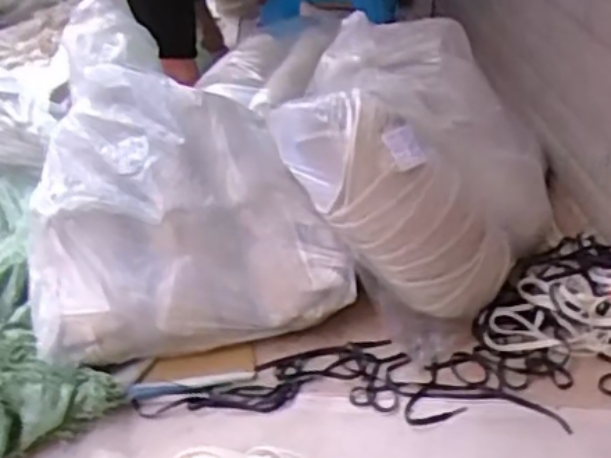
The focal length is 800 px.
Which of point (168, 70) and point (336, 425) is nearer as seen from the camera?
point (336, 425)

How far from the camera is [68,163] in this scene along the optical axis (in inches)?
43.47

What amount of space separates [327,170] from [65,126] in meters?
0.399

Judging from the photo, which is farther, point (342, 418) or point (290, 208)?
point (290, 208)

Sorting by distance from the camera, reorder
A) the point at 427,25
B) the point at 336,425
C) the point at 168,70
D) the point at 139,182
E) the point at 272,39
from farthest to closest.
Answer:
the point at 168,70 → the point at 272,39 → the point at 427,25 → the point at 139,182 → the point at 336,425

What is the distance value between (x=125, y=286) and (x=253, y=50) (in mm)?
636

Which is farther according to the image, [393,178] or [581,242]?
[581,242]

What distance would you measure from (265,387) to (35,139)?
80.8 cm

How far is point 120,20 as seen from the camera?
158.6 cm

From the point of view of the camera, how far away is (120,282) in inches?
39.63

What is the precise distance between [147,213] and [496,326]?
18.92 inches

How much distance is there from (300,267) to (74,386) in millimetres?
313

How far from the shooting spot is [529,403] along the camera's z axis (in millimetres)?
936

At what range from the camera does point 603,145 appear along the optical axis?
108.6cm

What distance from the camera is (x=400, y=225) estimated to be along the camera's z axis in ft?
3.220

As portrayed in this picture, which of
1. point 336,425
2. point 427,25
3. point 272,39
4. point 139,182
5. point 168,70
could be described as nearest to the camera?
point 336,425

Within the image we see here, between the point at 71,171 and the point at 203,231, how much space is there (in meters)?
0.209

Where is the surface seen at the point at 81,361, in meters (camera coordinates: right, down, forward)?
(-0.282, 0.167, 1.011)

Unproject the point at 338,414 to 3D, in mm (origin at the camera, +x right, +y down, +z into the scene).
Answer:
(39, 223, 955)

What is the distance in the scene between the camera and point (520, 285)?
109.8 centimetres

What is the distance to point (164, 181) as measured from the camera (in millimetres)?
1067

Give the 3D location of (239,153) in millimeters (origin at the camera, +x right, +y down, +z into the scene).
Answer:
(-90, -104, 1092)

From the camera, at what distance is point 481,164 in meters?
1.036
